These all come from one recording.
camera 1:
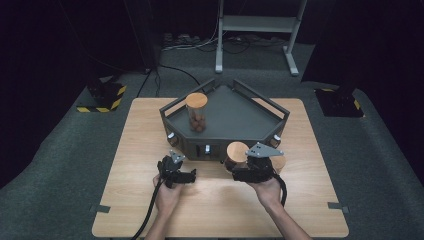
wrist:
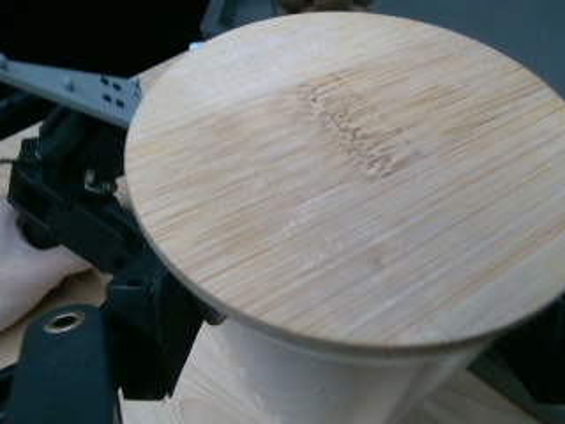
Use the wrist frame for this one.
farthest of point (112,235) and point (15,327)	point (15,327)
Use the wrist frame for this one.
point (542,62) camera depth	19.7 cm
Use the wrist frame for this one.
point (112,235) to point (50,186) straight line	4.1 cm
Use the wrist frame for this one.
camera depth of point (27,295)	23.7 cm
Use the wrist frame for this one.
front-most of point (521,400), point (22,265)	point (521,400)
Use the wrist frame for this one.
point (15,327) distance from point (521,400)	31.7 cm
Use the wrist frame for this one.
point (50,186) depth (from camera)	20.9 cm
